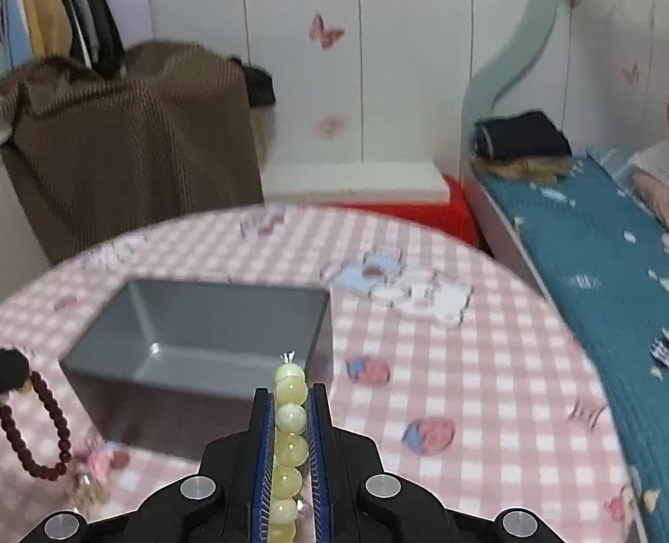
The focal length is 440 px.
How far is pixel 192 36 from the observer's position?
4.560 ft

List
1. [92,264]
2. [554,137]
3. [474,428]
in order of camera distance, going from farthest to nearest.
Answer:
[554,137], [92,264], [474,428]

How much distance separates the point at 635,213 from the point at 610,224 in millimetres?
182

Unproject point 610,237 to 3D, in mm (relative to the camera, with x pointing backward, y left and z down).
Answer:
(-1040, -771, -104)

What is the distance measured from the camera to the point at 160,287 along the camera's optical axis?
28.8 centimetres

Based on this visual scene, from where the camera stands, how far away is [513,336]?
32.2cm

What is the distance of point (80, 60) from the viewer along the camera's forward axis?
1.101 m

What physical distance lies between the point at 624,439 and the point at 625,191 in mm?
1132

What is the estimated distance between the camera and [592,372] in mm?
282

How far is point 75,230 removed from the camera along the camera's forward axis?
3.245 ft

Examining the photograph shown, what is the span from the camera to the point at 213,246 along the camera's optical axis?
18.10 inches

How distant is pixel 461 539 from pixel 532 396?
239 mm

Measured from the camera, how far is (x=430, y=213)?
4.539 feet

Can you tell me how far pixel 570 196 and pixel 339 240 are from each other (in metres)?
1.117

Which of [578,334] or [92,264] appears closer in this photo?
[92,264]

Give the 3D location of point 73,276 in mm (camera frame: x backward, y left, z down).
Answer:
(-425, 288, 2)

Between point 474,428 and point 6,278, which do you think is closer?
point 474,428
